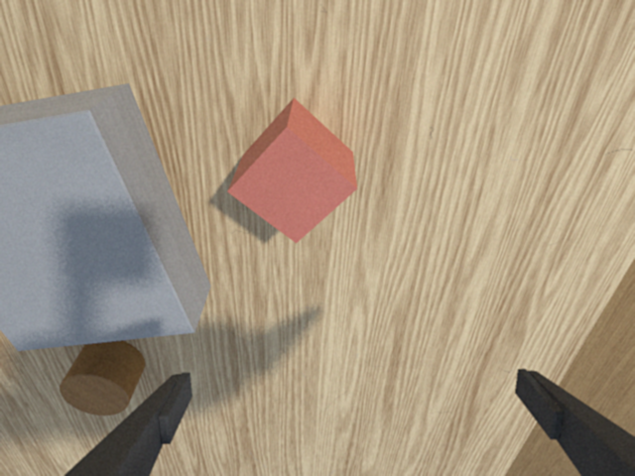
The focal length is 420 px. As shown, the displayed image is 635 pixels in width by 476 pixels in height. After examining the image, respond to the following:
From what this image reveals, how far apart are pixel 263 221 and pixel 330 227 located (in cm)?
3.5

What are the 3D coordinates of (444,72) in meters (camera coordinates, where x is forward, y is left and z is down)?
(0.175, -0.053, -0.069)

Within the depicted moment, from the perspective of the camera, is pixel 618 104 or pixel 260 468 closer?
pixel 618 104

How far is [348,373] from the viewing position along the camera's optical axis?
286mm

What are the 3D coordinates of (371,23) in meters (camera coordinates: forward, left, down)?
(0.165, -0.021, -0.084)

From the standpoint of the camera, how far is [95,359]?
256 mm

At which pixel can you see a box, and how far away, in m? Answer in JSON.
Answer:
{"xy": [90, 226], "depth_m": 0.177}

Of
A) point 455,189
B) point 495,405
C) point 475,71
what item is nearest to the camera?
point 475,71

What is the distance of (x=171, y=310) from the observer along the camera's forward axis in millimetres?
204

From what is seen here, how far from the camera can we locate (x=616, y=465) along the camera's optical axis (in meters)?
0.079

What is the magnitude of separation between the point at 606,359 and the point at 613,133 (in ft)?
4.512

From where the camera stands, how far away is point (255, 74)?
0.582 ft

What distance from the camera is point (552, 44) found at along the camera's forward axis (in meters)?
0.168

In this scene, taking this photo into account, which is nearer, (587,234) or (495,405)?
(587,234)

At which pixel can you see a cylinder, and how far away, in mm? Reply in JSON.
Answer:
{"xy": [103, 378], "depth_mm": 248}

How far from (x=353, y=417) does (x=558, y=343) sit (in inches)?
5.92

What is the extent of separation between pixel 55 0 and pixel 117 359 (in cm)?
19.5

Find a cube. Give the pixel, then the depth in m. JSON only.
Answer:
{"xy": [295, 173], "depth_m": 0.162}

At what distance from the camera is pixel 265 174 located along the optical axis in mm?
163

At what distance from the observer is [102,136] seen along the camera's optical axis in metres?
0.156
